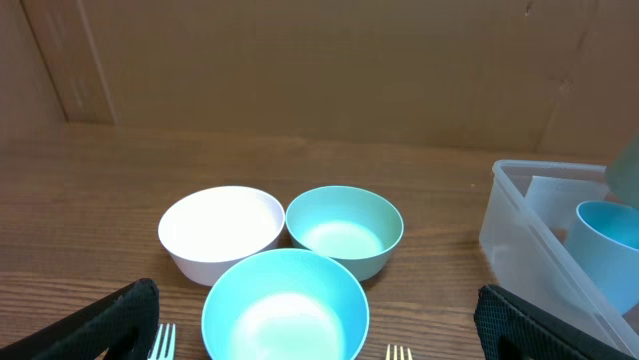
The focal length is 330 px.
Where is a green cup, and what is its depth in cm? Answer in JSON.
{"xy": [344, 223], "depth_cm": 38.6}
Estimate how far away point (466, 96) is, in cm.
56.4
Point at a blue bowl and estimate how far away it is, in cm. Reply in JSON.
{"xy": [285, 311], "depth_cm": 27.8}
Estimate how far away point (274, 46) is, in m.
0.54
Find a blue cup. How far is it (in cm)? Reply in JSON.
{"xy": [602, 240], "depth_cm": 25.6}
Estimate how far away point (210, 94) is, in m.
0.59
